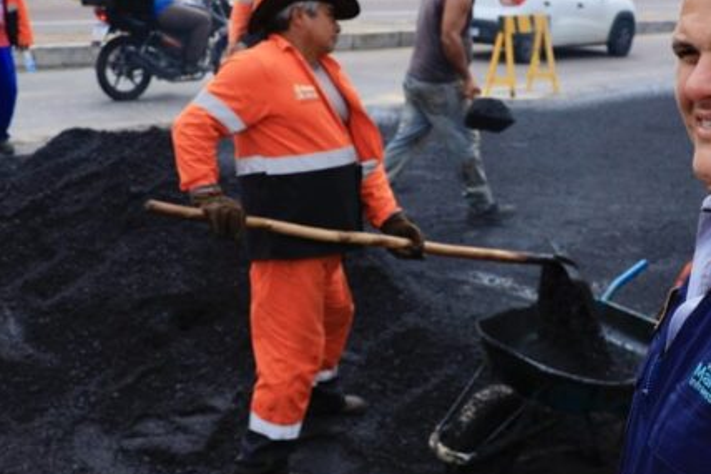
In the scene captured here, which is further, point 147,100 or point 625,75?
point 625,75

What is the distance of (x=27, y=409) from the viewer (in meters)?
4.79

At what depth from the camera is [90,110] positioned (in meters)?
11.9

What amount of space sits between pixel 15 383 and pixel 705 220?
3.81m

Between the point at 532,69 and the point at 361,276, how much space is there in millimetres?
8949

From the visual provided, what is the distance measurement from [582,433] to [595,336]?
0.38 m

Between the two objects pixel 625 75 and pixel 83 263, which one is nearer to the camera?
pixel 83 263

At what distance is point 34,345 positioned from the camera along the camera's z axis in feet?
17.4

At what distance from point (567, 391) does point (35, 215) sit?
3392 mm

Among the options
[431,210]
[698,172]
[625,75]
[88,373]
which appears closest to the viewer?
[698,172]

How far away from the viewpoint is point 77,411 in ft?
15.7

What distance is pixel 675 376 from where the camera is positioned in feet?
4.93

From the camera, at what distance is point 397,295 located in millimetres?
5916

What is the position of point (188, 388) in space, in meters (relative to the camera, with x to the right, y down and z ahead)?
(-0.70, 0.63, 5.00)

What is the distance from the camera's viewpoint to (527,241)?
7679 mm

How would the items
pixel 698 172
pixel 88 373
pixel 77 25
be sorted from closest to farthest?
pixel 698 172 < pixel 88 373 < pixel 77 25

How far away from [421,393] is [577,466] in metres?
0.80

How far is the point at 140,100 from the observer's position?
1252 centimetres

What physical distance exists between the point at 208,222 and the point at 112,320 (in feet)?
4.53

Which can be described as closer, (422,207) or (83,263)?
(83,263)

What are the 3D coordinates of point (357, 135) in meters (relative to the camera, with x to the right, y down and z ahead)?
(0.01, -0.41, 4.61)

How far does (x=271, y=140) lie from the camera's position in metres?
4.32

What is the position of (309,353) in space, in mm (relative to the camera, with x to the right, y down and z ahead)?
(-163, 416, 4253)
